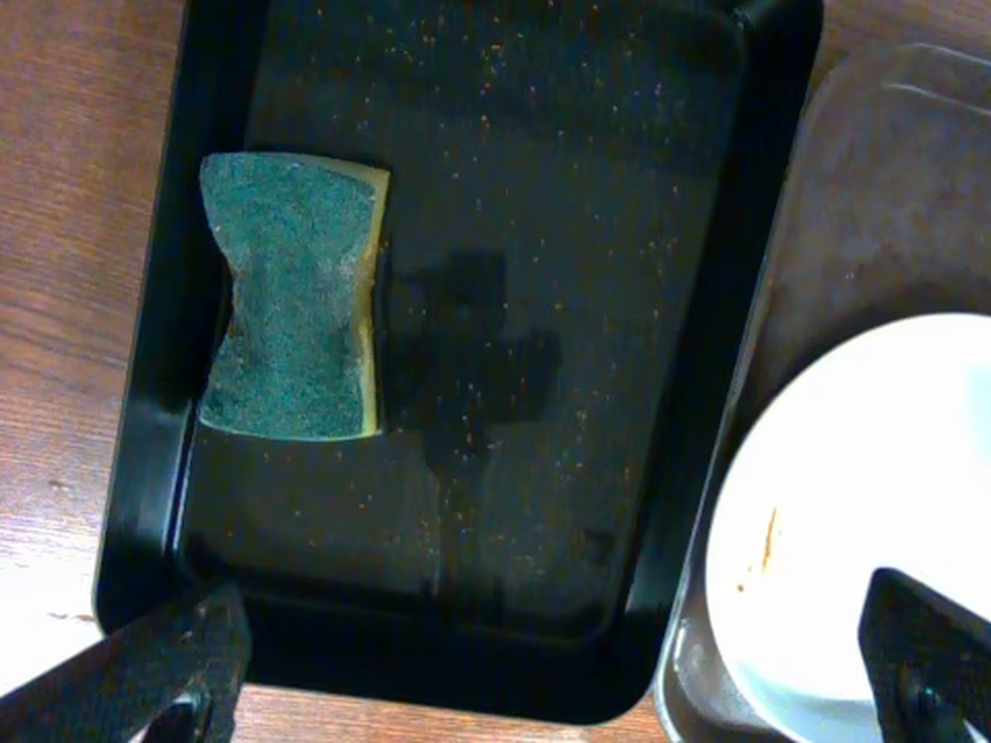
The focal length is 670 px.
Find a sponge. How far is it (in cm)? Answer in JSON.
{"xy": [294, 205], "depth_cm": 20.6}
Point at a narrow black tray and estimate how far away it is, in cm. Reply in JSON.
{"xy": [449, 554], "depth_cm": 26.2}
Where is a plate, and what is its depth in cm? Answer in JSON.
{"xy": [925, 455], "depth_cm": 28.5}
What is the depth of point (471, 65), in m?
0.240
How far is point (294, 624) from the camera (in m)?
0.250
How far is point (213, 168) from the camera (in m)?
0.201
